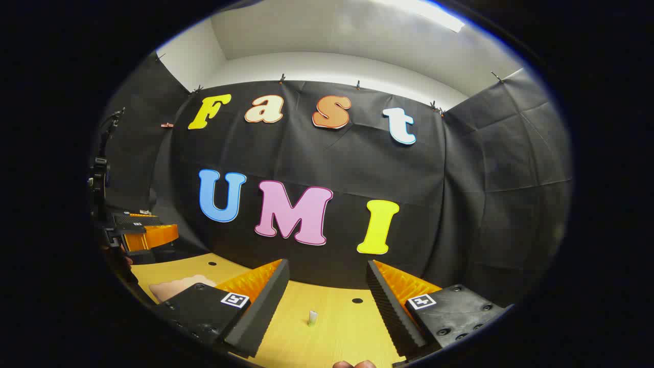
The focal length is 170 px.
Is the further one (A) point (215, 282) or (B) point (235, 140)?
(B) point (235, 140)

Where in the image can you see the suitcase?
(173,287)

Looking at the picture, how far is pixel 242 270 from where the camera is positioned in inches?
29.75

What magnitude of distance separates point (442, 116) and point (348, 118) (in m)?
0.657

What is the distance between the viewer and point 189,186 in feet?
2.415

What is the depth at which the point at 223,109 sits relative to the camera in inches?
30.14

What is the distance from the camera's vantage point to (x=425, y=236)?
693mm

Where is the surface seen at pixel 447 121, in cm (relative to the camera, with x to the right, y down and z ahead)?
(74.7, -47.5, 73.8)

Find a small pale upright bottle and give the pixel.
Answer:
(312, 318)

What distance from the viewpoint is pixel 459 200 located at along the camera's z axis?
622mm

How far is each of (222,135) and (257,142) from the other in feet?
0.864

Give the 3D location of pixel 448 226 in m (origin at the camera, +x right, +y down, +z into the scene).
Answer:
(0.616, 0.222, 0.645)

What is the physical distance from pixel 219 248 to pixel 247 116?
0.908 m

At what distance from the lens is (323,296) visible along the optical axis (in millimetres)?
630

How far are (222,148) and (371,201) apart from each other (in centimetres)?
85.4

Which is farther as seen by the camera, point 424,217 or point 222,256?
point 222,256

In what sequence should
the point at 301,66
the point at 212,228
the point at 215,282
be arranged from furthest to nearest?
1. the point at 301,66
2. the point at 212,228
3. the point at 215,282

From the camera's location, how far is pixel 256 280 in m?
0.093

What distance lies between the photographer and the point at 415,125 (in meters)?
0.755
